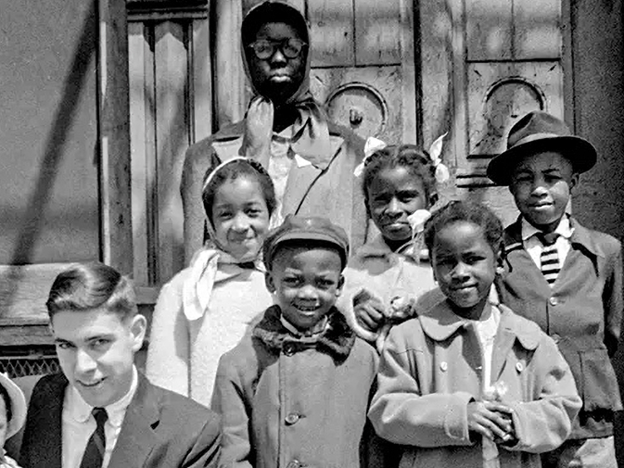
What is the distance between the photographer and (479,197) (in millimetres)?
4724

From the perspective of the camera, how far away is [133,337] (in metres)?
3.19

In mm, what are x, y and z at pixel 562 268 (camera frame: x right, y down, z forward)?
(820, 113, 3729)

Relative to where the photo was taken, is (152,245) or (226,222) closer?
(226,222)

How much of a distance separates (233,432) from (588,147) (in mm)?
1529

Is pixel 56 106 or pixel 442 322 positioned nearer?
pixel 442 322

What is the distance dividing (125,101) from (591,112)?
6.44 ft

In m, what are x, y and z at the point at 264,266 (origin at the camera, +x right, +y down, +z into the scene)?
(-0.15, 0.10, 3.52)

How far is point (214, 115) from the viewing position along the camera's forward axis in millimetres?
4681

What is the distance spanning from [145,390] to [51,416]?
0.27 metres

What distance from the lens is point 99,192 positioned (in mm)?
4848

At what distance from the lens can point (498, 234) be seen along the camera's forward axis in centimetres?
332

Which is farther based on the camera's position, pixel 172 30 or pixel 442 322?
pixel 172 30

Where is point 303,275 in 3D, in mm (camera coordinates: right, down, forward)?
(-24, 119, 3219)

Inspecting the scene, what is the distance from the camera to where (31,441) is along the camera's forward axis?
314cm

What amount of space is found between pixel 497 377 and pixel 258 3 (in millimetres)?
2199

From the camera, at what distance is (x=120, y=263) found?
15.6 ft

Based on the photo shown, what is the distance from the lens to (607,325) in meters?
3.82

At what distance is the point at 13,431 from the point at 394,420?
1.08 m

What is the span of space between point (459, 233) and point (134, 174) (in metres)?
1.85

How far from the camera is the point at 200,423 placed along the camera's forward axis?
3123 mm
